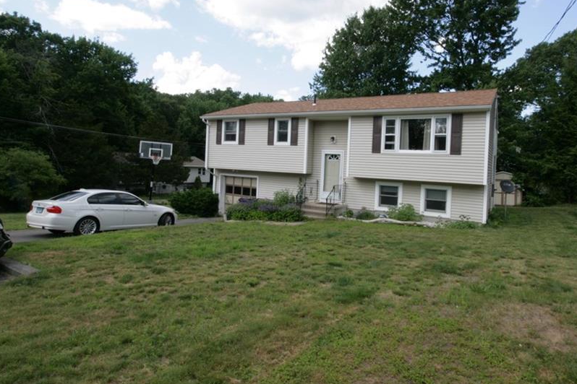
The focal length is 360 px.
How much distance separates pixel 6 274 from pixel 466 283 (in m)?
7.07

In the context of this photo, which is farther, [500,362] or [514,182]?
[514,182]

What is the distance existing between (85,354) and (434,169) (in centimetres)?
1176

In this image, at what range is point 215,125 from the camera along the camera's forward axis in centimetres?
1848

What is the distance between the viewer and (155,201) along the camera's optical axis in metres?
28.3

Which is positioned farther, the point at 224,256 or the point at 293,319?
the point at 224,256

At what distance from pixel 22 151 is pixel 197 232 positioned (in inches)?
740

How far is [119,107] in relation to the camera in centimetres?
3858

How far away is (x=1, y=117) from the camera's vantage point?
89.7ft

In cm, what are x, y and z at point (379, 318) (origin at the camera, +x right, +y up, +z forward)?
(102, -141, 404)

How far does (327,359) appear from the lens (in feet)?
10.6

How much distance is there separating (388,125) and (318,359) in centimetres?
1172

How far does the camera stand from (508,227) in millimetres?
11613

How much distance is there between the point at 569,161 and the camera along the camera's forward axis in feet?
65.7

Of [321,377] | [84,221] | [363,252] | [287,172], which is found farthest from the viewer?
[287,172]

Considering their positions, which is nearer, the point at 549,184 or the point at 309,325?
the point at 309,325

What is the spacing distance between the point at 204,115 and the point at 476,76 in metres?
18.1

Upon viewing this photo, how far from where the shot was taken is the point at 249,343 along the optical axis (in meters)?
3.51

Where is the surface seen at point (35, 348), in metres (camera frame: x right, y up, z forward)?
(-2.23, -1.38, 3.50)

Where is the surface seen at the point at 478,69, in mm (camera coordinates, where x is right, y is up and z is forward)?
(13064, 8419, 23356)

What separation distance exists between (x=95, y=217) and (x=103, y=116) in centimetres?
3030

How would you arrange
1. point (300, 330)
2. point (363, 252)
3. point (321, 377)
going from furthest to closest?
point (363, 252) → point (300, 330) → point (321, 377)

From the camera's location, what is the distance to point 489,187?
13364mm
